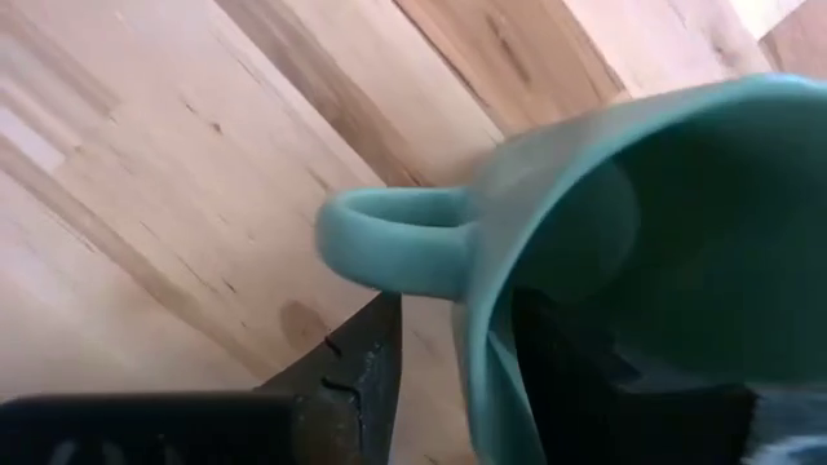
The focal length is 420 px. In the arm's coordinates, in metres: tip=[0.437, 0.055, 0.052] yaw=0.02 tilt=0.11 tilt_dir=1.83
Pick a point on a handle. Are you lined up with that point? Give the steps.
Handle: pixel (387, 239)
Going straight down, the gripper lands at: (461, 304)
Gap right in the picture: about -0.018 m
Gap up in the picture: about 0.022 m
Picture right, in the arm's axes = (cos(yaw), sin(yaw)) = (cos(0.02), sin(0.02)) = (1.000, 0.020)
Picture up, in the arm's axes = (-sin(yaw), cos(yaw)) = (-0.020, 1.000)
Move = gap right * picture right + gap up * picture up = -0.018 * (1.000, 0.020) + 0.022 * (-0.020, 1.000) = (-0.018, 0.022) m
New position = tip + move = (0.437, 0.055) + (-0.018, 0.022) = (0.419, 0.077) m
Length of the move = sqrt((-0.018)^2 + 0.022^2) = 0.028 m
Lined up (within 0.02 m)? 0.028 >= 0.02, so no
